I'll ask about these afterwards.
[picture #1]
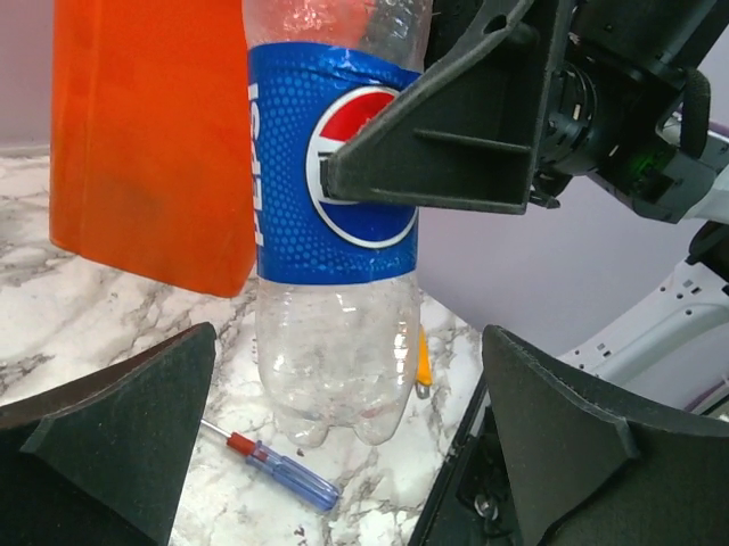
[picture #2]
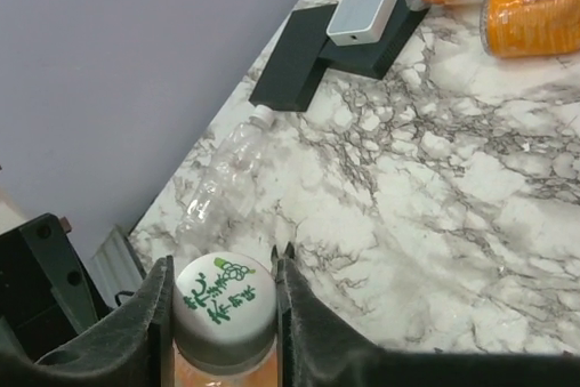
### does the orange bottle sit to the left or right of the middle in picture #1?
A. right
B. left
B.

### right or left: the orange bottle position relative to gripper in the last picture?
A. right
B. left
A.

